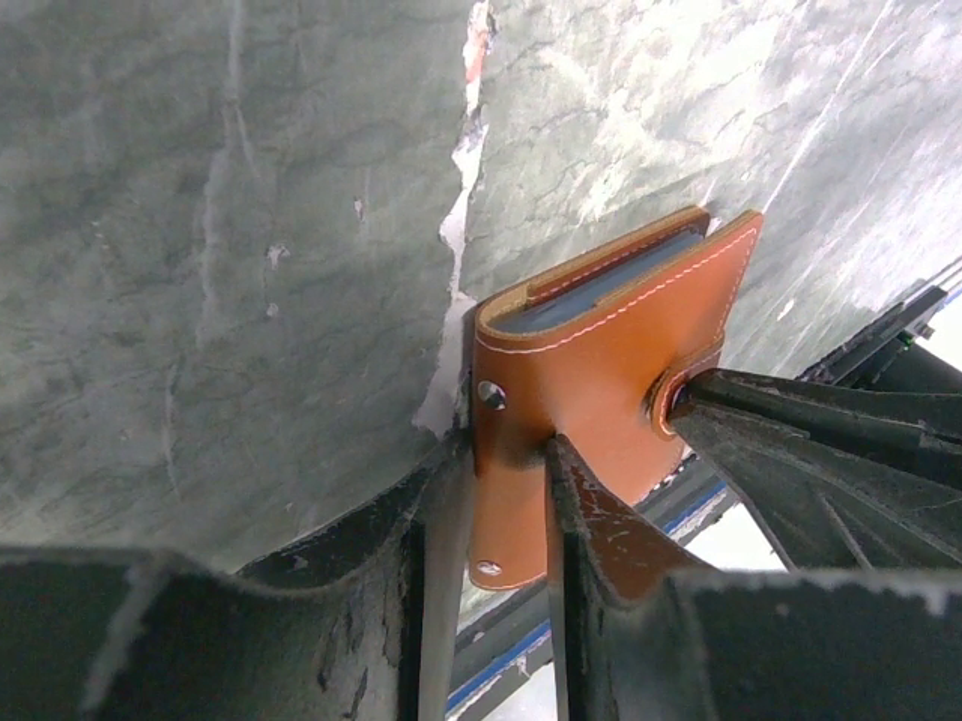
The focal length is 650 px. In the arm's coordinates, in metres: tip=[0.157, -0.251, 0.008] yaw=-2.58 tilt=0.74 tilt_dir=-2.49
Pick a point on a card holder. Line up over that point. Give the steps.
Card holder: at (597, 334)
Spot straight below the gripper: (505, 440)
Offset right in the picture ≈ 0.018 m
Offset up in the picture ≈ 0.028 m
Picture right, in the arm's axes = (cos(yaw), sin(yaw)) = (cos(-2.58), sin(-2.58)) = (-0.846, -0.533)
Picture up, in the arm's axes = (-sin(yaw), cos(yaw)) = (0.533, -0.846)
Move = offset right × picture right + offset up × picture up = 0.018 × (-0.846, -0.533) + 0.028 × (0.533, -0.846) = (0.000, -0.033) m
Goal = tip + move = (0.157, -0.251) + (0.000, -0.033) = (0.157, -0.284) m
Length of the move = √(0.000² + (-0.033)²) = 0.033 m
Lined up to begin with (within 0.02 m)? 0.033 ≥ 0.02, so no
